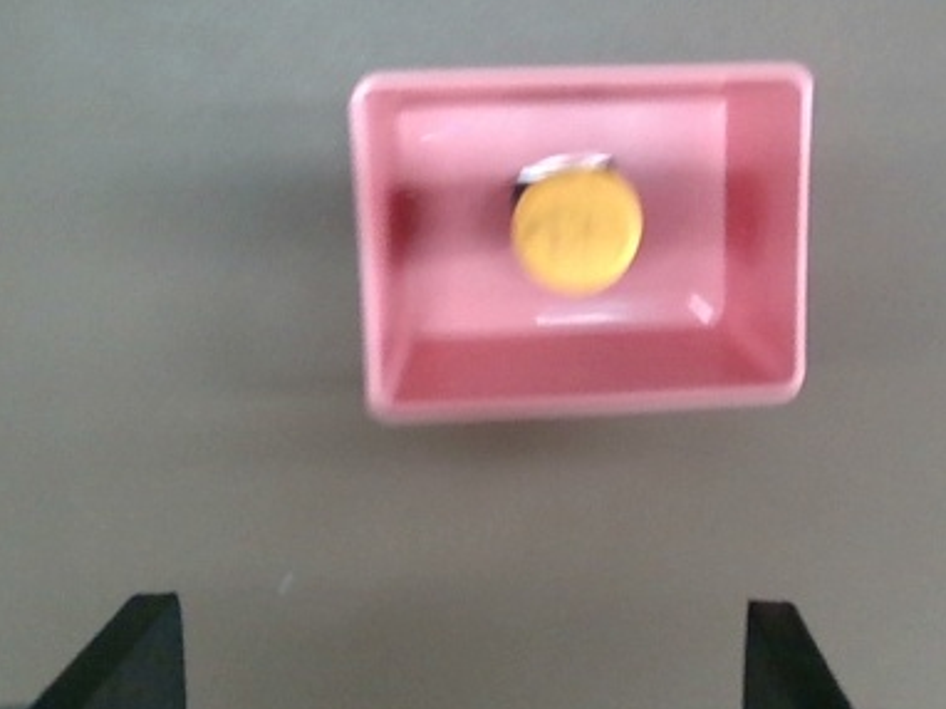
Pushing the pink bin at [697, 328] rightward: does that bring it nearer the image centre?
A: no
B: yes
A
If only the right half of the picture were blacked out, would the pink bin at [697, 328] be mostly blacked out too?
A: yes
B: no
A
